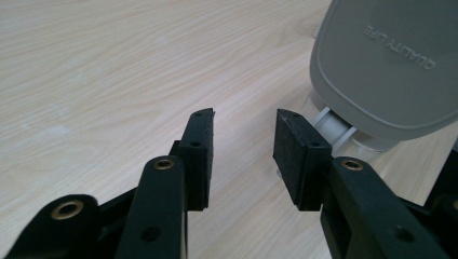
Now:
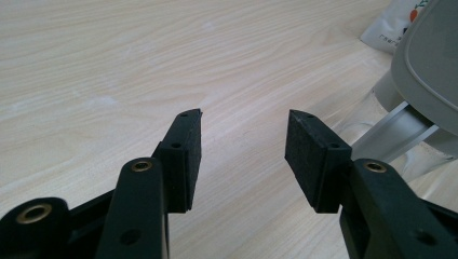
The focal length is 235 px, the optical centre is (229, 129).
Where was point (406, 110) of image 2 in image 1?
[330, 114]
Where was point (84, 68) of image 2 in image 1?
[33, 99]
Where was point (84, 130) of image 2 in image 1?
[36, 163]
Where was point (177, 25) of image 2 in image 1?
[129, 43]
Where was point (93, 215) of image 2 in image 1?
on the gripper
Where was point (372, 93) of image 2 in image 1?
[309, 97]
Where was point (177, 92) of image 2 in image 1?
[131, 112]
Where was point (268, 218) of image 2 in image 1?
[224, 227]
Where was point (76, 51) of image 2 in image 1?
[23, 82]
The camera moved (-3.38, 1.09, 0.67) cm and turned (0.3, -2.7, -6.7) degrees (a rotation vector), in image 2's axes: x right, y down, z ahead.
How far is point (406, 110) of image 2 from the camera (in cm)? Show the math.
Same point in image 1: (330, 114)
Lens distortion: small
With the camera's turn undone = (330, 114) rotated by (-0.3, 2.7, 6.7) degrees = (344, 128)
Shift in x = 344 − 406 = -62 px
Pixels from centre = 344 − 229 = 115 px
Depth = (focal length × move right − pixels from centre × move ahead) / shift = (235 × (-3.38) − 115 × 0.67) / (-62) = (-794.3 − 77.05) / (-62) = -871.35 / (-62) = 14.1 cm
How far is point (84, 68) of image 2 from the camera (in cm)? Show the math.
Same point in image 1: (33, 99)
Lens distortion: small
With the camera's turn undone = (33, 99) rotated by (-0.3, 2.7, 6.7) degrees = (56, 80)
Shift in x = 56 − 84 = -28 px
Pixels from centre = 56 − 229 = -173 px
Depth = (focal length × move right − pixels from centre × move ahead) / shift = (235 × (-3.38) − (-173) × 0.67) / (-28) = (-794.3 − (-115.91)) / (-28) = -678.39 / (-28) = 24.2 cm
